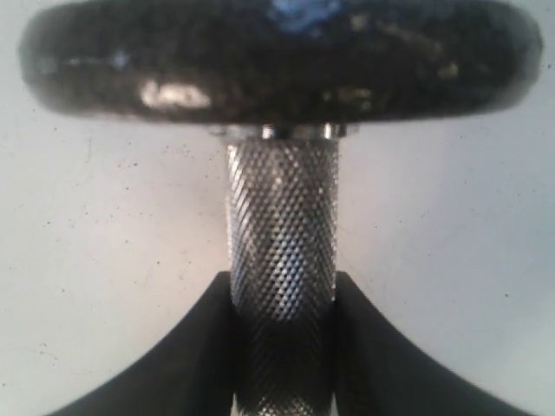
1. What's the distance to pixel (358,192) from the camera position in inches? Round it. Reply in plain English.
Somewhere near 6 inches.
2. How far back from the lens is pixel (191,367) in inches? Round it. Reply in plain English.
That's 3 inches.
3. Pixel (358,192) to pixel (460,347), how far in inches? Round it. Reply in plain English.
That's roughly 3 inches.
